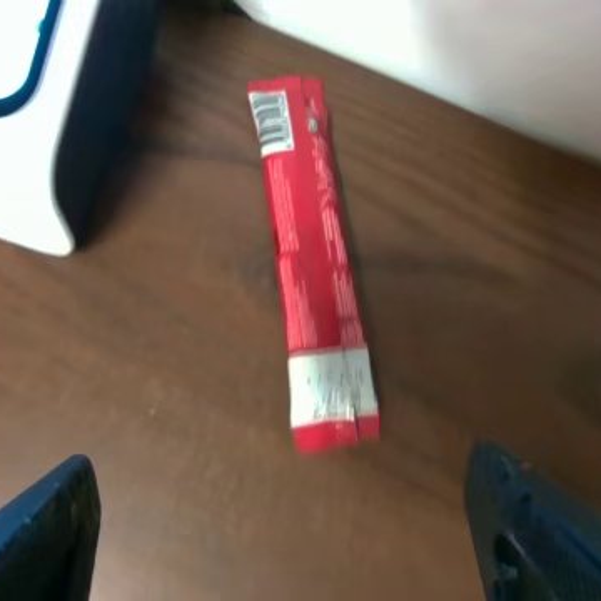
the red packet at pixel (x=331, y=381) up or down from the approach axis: down
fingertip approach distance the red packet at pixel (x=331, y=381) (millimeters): 97
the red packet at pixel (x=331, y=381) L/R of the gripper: right
